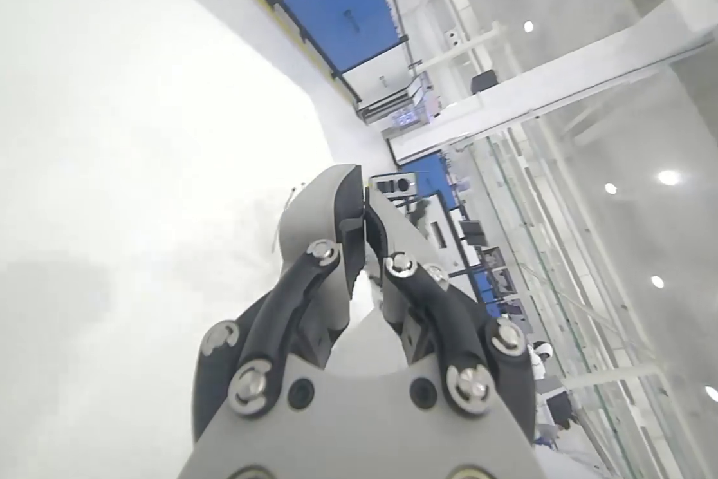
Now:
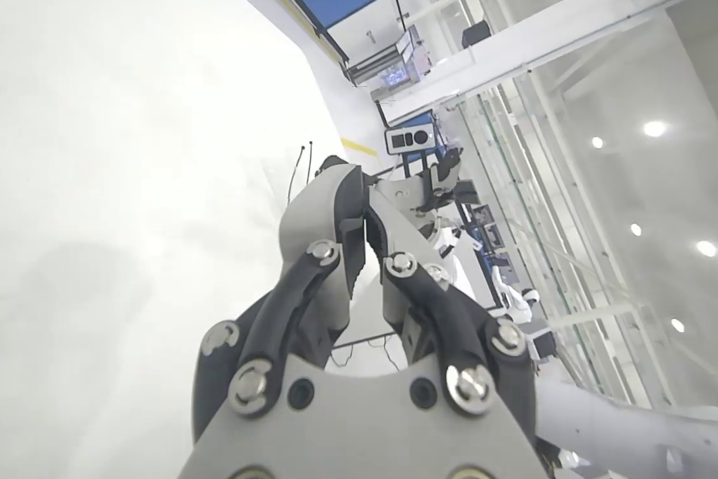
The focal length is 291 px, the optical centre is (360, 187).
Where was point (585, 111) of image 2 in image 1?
[596, 158]
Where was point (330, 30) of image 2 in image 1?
[345, 74]
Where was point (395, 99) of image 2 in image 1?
[406, 138]
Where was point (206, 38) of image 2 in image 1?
[219, 89]
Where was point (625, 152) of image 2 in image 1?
[640, 201]
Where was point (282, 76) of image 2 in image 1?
[288, 121]
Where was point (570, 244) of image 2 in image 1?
[587, 294]
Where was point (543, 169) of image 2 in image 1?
[556, 214]
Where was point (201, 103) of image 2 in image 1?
[207, 145]
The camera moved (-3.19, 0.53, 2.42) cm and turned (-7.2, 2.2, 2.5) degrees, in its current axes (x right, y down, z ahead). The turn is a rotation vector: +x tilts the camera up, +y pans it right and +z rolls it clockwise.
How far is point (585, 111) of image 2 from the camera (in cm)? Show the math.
In image 1: (596, 158)
Lens distortion: small
With the camera's turn undone = (596, 158) rotated by (7.2, -2.2, -2.5) degrees = (581, 112)
Parallax in x = 581 - 585 = -4 px, too small to triangulate
Depth by eye ≈ 390.9 cm
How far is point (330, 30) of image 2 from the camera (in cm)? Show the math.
In image 1: (345, 74)
Lens distortion: small
With the camera's turn undone = (345, 74) rotated by (7.2, -2.2, -2.5) degrees = (326, 30)
Parallax in x = 326 - 330 = -4 px, too small to triangulate
Depth by eye ≈ 308.7 cm
